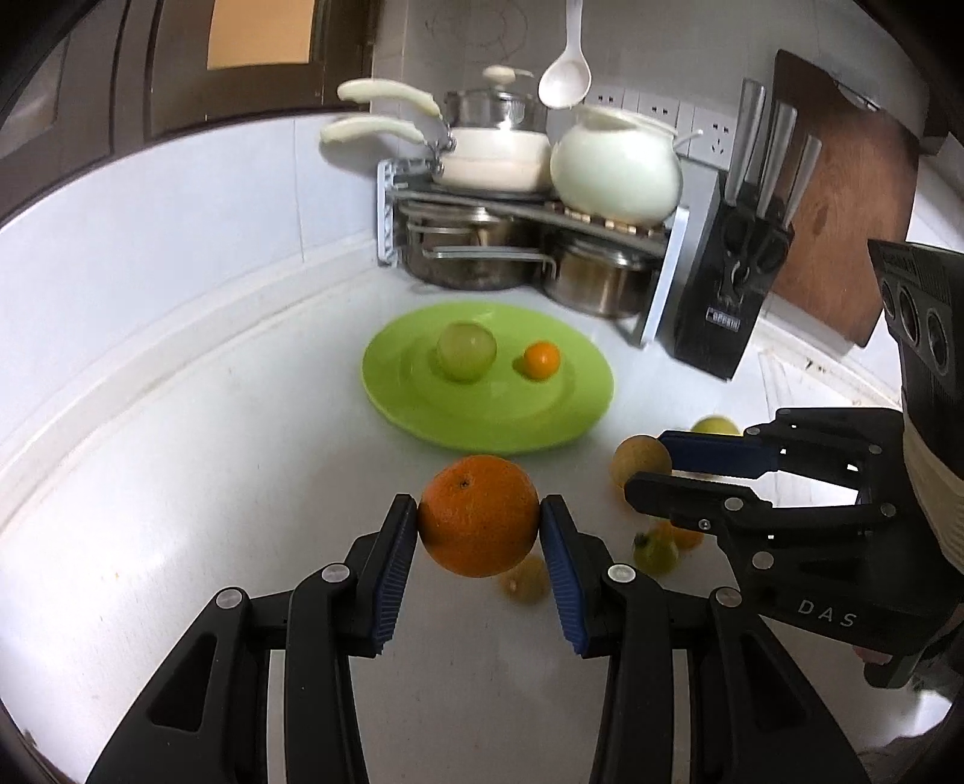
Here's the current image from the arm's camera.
Q1. Would a coin placed midway between the black knife block @ (726,290) and the green fruit @ (466,350) be on the left of the green fruit @ (466,350) in the photo?
A1. no

Q2. Numbering the items starting from the image's right edge, which gets number 1, the black knife block @ (726,290) or the green fruit @ (466,350)?
A2. the black knife block

